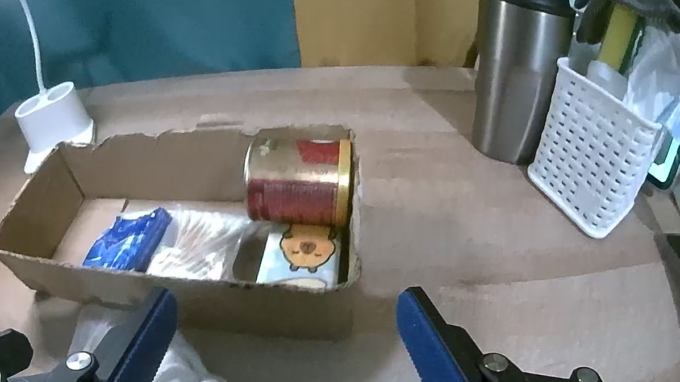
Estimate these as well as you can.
(1) Hit the cardboard box at column 75, row 194 from its right side, as seen in the image: would it move toward the picture's middle?
Solution: No.
(2) Would the cardboard box at column 75, row 194 mostly fit inside a crop of the image's left half?
Solution: Yes.
